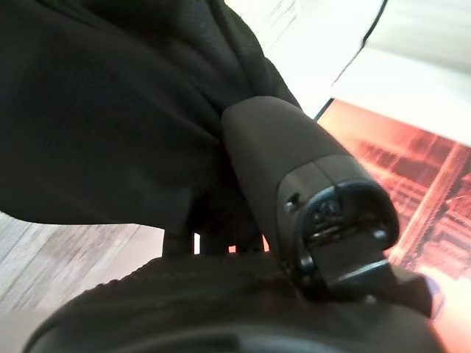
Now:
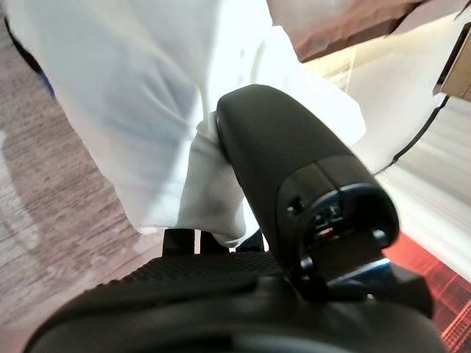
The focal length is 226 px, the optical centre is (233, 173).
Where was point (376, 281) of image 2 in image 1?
on the gripper
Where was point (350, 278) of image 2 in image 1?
on the gripper
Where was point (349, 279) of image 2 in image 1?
on the gripper
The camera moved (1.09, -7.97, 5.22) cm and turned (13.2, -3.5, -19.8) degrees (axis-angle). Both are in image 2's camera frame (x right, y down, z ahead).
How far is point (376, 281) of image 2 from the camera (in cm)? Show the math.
Match in image 1: it moves with the camera, so can't triangulate
Estimated depth ≈ 4.9 cm
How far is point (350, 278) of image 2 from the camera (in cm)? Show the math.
Match in image 1: it moves with the camera, so can't triangulate
Estimated depth ≈ 4.8 cm
